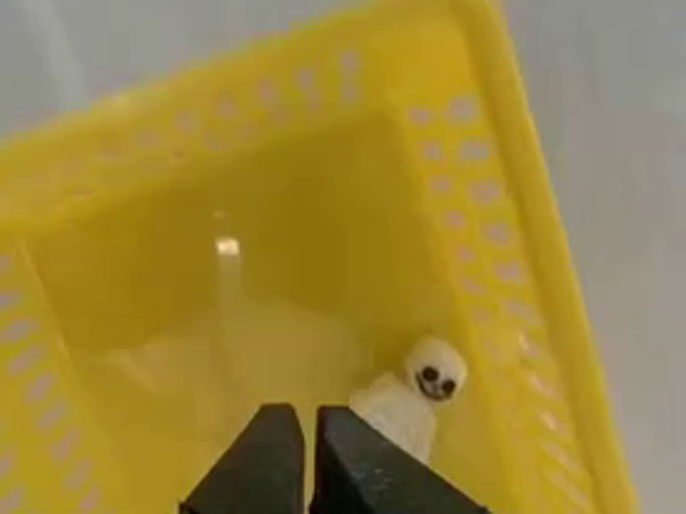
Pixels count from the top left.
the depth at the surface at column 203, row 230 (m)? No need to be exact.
0.17 meters.
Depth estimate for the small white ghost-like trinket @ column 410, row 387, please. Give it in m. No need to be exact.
0.18 meters.
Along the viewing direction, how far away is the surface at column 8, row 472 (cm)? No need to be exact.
15 centimeters.
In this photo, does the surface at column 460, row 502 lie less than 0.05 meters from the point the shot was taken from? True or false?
False.
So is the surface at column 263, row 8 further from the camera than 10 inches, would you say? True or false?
False.
